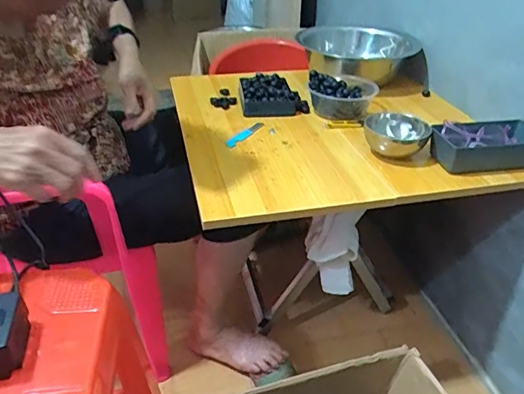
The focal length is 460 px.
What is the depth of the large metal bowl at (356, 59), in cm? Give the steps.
Edge pixels: (296, 41), (427, 66)
Real size parallel to the image plane: about 32.4 cm
Apparent size = sqrt((427 - 296)^2 + (66 - 41)^2) = 133 px
Depth = focal length * real size / apparent size = 460 * 32.4 / 133 = 112.1 cm
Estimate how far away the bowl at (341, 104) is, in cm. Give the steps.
Edge pixels: (307, 86), (377, 94)
Real size parallel to the image plane: about 14.6 cm
Apparent size = sqrt((377 - 307)^2 + (94 - 86)^2) = 70 px
Depth = focal length * real size / apparent size = 460 * 14.6 / 70 = 95.9 cm
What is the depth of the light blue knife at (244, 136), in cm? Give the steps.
Edge pixels: (226, 145), (262, 123)
Real size parallel to the image plane: about 8.0 cm
Apparent size = sqrt((262 - 226)^2 + (145 - 123)^2) = 42 px
Depth = focal length * real size / apparent size = 460 * 8.0 / 42 = 87.6 cm
